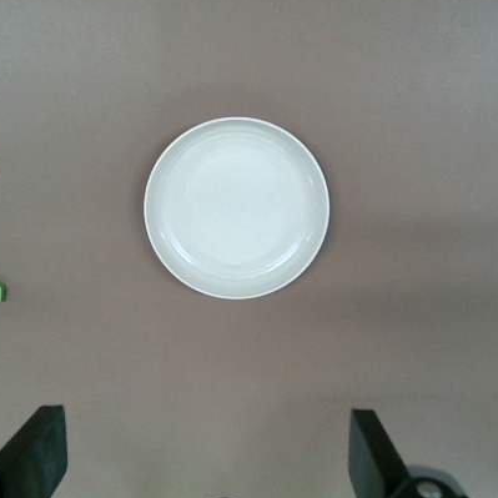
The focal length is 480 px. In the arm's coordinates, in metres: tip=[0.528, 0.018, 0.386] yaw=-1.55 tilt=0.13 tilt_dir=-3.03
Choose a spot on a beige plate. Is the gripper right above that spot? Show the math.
Beige plate: at (235, 207)
Going straight down, the gripper lands at: (226, 214)
Offset right in the image ≈ 0.010 m
Offset up in the image ≈ 0.007 m
Image right, in the arm's axes = (cos(yaw), sin(yaw)) = (cos(-1.55), sin(-1.55)) = (0.021, -1.000)
Image up, in the arm's axes = (-sin(yaw), cos(yaw)) = (1.000, 0.021)
Move = offset right × image right + offset up × image up = 0.010 × (0.021, -1.000) + 0.007 × (1.000, 0.021) = (0.007, -0.010) m
New position = tip + move = (0.528, 0.018) + (0.007, -0.010) = (0.535, 0.008) m
Length of the move = √(0.007² + (-0.010)²) = 0.012 m
Lined up (within 0.02 m)? 0.012 < 0.02, so yes
